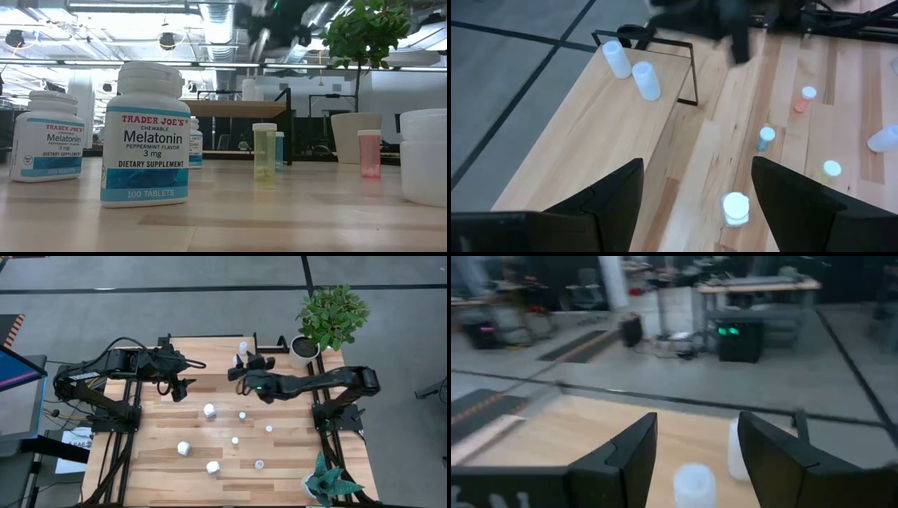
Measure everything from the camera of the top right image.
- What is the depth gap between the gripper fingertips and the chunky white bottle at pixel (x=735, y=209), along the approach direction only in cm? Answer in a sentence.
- It's 18.5 centimetres.
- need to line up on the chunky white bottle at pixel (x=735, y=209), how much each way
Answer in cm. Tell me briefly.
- 7.9 centimetres to the right and 17.7 centimetres down.
